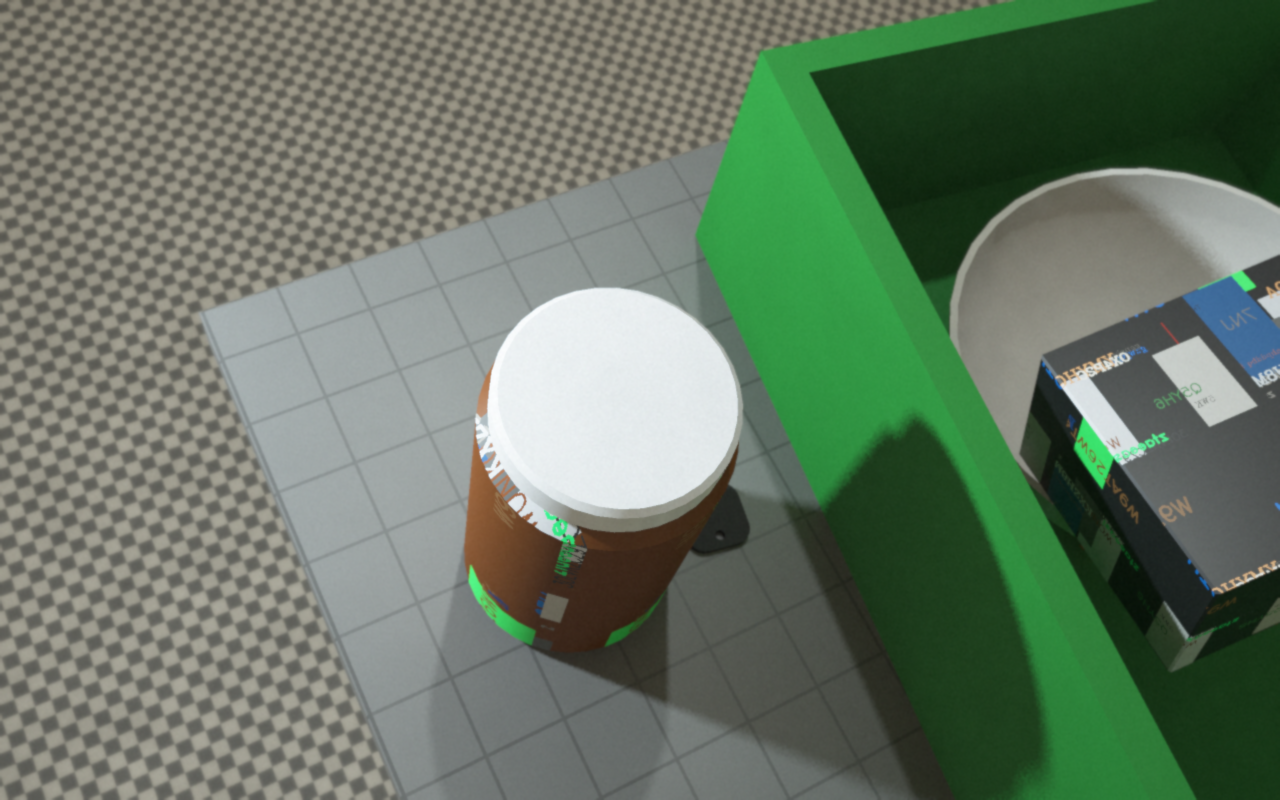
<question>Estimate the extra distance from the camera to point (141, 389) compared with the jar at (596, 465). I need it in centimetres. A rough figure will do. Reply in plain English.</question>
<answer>Approximately 107 centimeters.</answer>
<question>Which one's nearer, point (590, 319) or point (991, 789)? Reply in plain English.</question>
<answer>Point (590, 319) sits closer.</answer>
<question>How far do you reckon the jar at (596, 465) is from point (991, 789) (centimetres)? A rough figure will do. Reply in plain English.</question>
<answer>20 centimeters or so.</answer>
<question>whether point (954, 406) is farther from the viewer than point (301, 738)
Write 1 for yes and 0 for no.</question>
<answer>0</answer>
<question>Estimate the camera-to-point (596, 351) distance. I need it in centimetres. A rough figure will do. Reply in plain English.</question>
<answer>Approximately 35 centimeters.</answer>
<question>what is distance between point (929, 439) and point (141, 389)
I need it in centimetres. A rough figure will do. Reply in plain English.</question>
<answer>Looks like 121 centimeters.</answer>
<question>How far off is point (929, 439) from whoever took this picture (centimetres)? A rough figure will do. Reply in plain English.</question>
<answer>Roughly 40 centimeters from the viewpoint.</answer>
